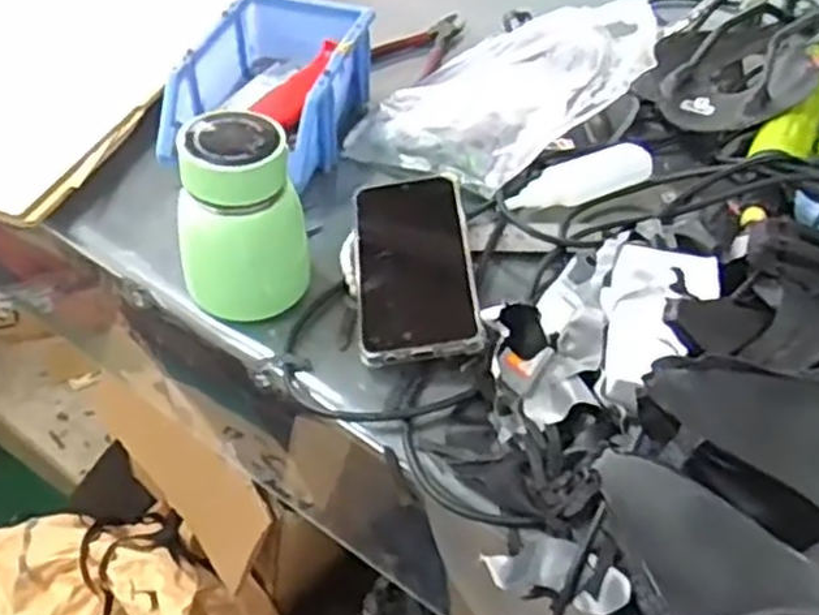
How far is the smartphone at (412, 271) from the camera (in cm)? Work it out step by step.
Opposite edges: (423, 178), (421, 360)
Physical span across the line of sight ≈ 12.2 cm
Apparent span = √((423 - 421)² + (360 - 178)²) = 182 px
Focal length ≈ 860 px
Depth = focal length × physical span / apparent span = 860 × 12.2 / 182 = 57.6 cm
